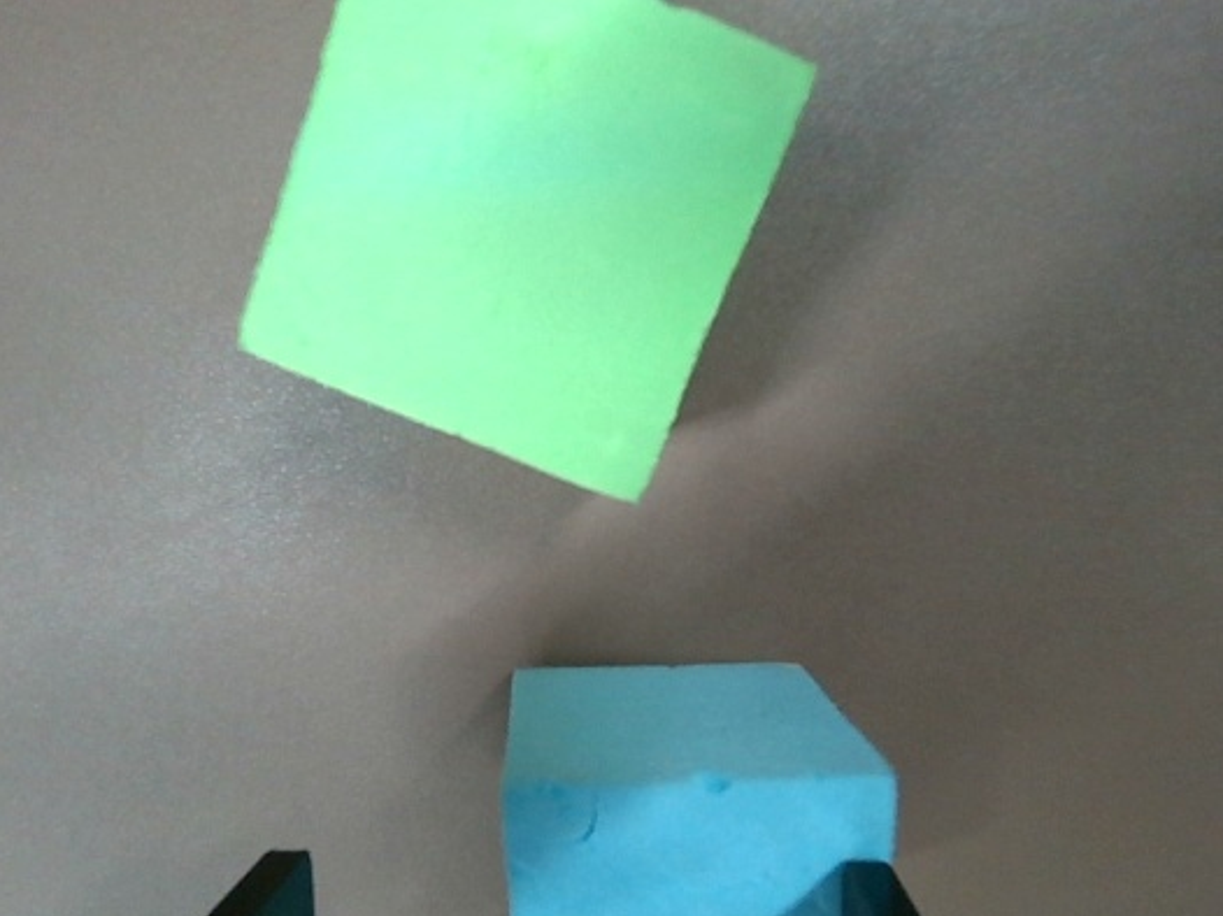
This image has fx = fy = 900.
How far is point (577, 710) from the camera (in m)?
0.169
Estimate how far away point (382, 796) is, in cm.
20.5
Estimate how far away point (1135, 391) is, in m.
0.180
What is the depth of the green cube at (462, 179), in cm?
11.5
